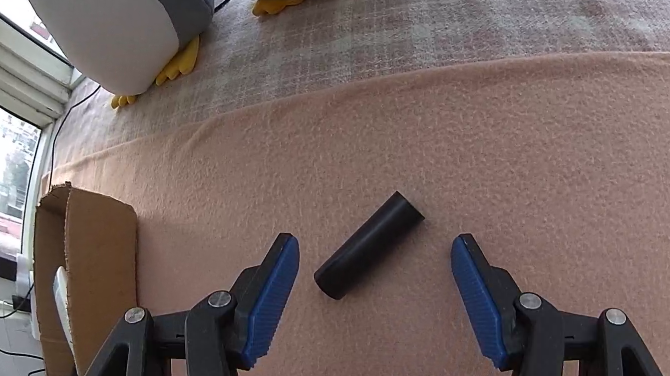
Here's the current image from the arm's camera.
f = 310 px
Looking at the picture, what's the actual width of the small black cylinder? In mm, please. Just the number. 16
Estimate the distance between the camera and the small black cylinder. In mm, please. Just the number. 120
